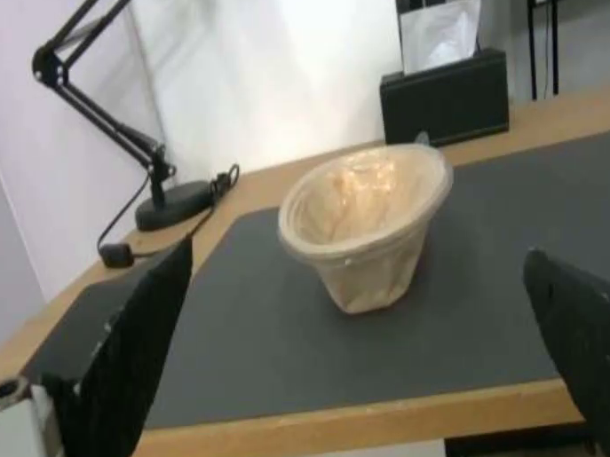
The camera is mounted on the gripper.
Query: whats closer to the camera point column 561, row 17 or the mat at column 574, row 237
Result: The mat at column 574, row 237.
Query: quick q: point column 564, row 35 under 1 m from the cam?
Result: No.
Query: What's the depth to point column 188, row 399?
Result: Approx. 356 mm.
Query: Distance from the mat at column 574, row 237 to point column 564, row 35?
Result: Approx. 2681 mm.
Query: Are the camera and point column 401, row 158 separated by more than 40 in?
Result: No.
